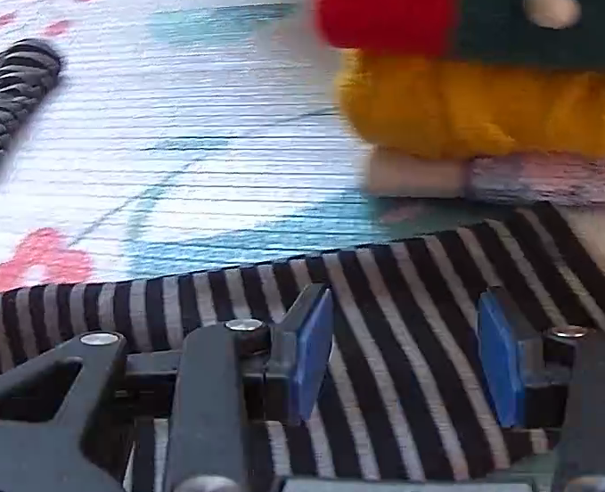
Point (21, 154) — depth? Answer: That's 33.8 cm.
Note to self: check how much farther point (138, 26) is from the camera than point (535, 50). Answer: Depth difference is 23.5 cm.
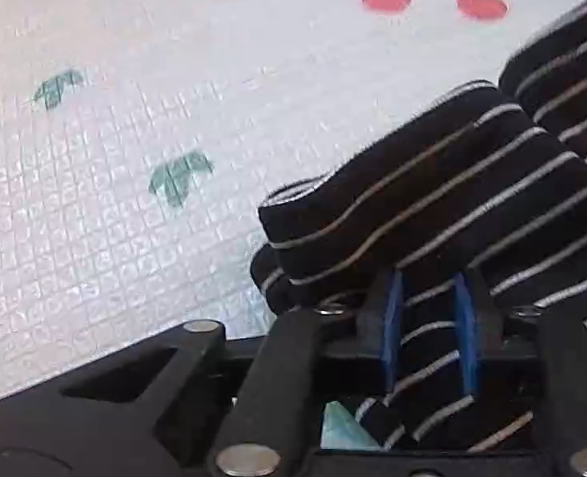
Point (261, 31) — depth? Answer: That's 26.1 cm.
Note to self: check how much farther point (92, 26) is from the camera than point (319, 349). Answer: Depth difference is 18.3 cm.
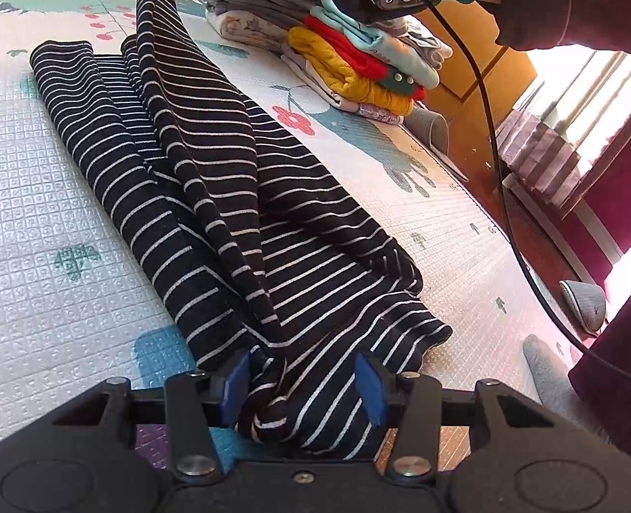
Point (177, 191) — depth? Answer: That's 19.6 cm.
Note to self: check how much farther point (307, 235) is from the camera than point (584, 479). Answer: Depth difference is 21.6 cm.
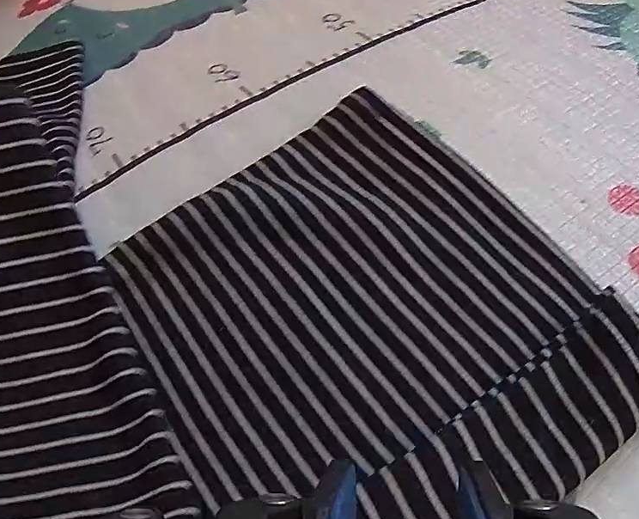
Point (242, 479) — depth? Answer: That's 25.8 cm.
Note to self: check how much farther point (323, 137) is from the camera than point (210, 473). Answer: Depth difference is 11.5 cm.
